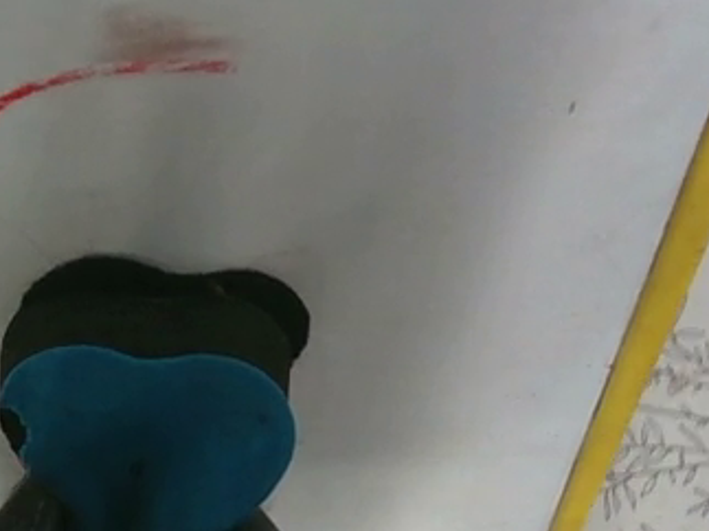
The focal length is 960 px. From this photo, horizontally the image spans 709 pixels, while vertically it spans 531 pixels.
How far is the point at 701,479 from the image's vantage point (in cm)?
28.0

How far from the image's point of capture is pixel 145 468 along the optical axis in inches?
4.48

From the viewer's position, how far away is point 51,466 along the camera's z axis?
11.2cm

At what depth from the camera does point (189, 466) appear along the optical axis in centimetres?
11.4

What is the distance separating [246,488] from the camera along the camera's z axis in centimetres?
11.6

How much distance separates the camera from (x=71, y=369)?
109 mm

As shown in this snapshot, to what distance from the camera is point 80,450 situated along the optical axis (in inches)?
4.40

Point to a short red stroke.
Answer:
(102, 69)

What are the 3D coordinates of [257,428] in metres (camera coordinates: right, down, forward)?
(-0.012, 0.020, 0.114)

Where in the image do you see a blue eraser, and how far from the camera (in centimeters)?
[145, 431], 11.3 centimeters

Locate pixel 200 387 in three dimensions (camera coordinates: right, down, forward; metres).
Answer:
(-0.018, 0.014, 0.112)

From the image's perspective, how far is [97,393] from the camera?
11.0 centimetres
